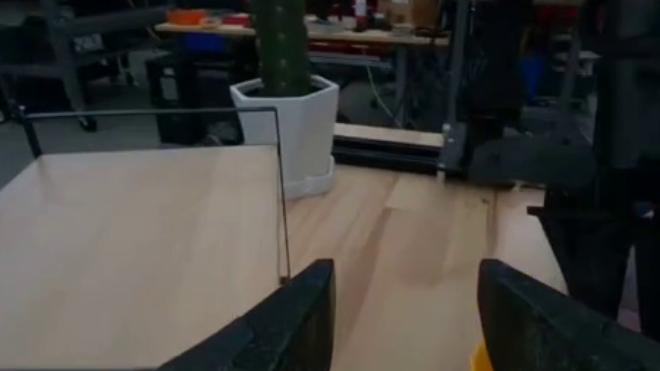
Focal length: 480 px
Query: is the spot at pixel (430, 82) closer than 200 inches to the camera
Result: Yes.
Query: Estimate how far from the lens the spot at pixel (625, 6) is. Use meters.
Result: 0.224 meters.
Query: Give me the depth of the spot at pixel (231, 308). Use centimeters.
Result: 23.7 centimeters.
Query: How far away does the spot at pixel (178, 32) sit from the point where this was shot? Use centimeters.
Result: 320.9 centimeters.
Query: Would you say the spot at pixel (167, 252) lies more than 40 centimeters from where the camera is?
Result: No.
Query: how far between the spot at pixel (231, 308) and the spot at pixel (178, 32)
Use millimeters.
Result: 3286 millimeters.
